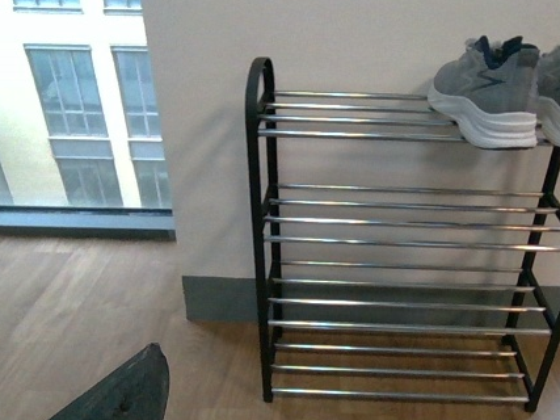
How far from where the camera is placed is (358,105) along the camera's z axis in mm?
826

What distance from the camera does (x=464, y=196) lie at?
0.903 meters

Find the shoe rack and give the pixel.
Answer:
[401,246]

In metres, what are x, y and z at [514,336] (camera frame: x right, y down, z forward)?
(0.436, 0.234, 0.921)

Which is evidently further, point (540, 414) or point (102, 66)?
point (102, 66)

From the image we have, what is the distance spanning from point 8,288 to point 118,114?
478 mm

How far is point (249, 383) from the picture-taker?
89.2 cm

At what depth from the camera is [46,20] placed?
1258 mm

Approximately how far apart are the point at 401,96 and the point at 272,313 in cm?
43.8

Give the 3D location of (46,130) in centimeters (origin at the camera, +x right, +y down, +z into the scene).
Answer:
(-58.5, -19.7, 139.3)

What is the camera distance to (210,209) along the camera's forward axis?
0.985 metres

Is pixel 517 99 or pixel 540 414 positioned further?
pixel 540 414

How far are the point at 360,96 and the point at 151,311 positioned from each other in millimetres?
625

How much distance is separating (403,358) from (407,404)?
0.340 ft

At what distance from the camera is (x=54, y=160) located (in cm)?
143.0

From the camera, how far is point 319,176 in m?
0.915

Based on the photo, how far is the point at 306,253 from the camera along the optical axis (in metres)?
0.998

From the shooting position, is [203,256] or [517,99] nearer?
[517,99]
